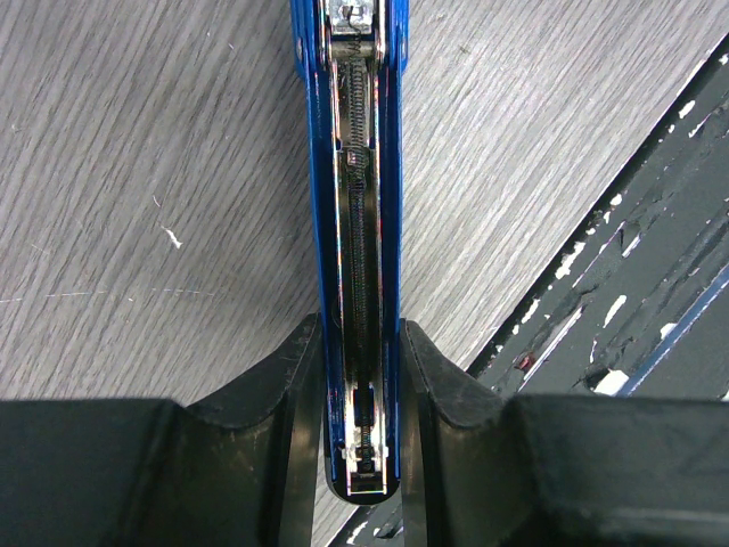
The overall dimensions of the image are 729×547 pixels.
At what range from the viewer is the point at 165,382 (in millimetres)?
157

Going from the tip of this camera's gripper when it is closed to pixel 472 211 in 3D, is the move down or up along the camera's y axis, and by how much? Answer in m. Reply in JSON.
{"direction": "up", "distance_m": 0.039}

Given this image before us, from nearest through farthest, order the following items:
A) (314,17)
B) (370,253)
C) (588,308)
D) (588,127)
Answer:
1. (314,17)
2. (370,253)
3. (588,127)
4. (588,308)

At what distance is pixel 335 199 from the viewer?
118 mm

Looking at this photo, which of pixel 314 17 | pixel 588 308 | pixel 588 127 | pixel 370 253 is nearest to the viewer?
pixel 314 17

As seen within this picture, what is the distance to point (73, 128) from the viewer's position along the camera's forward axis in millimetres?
127

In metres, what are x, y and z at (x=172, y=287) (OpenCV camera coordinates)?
(-0.063, 0.004, 0.146)

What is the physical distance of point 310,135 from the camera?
0.112 m

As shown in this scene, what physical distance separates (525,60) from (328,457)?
0.139m

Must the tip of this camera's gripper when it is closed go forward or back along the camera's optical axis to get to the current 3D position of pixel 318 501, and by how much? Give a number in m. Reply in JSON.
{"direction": "forward", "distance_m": 0.034}

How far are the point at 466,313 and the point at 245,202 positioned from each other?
8.7cm

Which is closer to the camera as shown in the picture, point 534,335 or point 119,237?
point 119,237

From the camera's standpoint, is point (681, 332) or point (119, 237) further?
point (681, 332)

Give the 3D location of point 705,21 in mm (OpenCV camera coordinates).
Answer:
(109, -81, 141)

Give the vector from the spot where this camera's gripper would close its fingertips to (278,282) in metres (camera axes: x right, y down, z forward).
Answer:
(-0.027, -0.015, 0.001)

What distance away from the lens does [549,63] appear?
0.139 meters

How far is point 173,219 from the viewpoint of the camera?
0.139 m

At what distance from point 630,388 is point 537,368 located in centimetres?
4.5

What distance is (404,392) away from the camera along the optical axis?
0.101 metres

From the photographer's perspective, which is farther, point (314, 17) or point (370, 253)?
point (370, 253)

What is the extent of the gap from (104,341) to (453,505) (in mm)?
134

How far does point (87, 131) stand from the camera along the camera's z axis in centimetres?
12.8

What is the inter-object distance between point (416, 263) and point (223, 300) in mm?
67

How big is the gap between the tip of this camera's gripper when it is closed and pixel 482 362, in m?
0.055

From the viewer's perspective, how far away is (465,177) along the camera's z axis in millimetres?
148

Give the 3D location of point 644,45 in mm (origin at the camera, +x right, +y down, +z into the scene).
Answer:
(90, -74, 141)

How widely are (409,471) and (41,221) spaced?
12.9 cm
